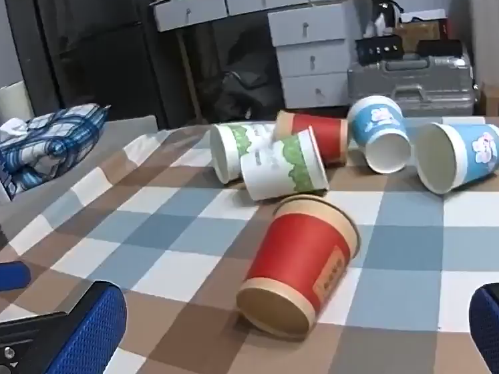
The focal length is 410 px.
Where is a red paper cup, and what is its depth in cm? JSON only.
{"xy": [308, 246], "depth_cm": 26.3}
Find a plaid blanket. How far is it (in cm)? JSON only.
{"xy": [59, 140], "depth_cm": 47.3}
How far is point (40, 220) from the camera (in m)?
0.44
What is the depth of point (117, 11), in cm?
188.9
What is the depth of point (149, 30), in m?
1.93
